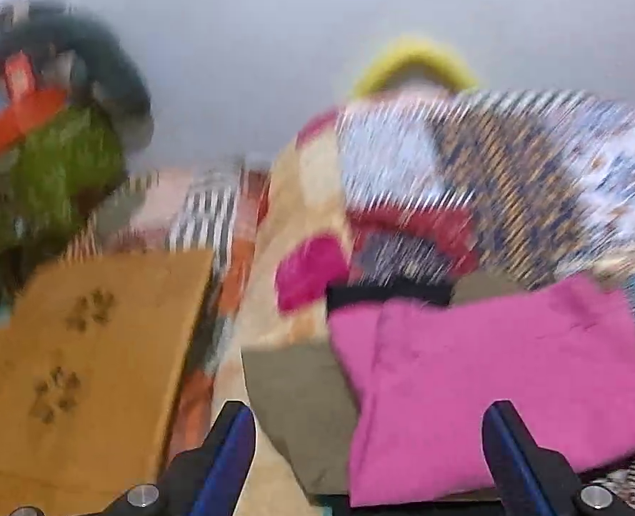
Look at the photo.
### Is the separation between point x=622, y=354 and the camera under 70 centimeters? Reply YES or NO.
YES

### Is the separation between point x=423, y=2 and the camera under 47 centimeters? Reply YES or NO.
NO

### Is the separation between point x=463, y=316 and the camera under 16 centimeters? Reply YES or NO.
NO

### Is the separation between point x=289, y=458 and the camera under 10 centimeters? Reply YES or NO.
NO

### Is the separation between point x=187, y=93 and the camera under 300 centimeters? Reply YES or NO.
YES

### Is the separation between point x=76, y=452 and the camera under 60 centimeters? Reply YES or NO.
YES

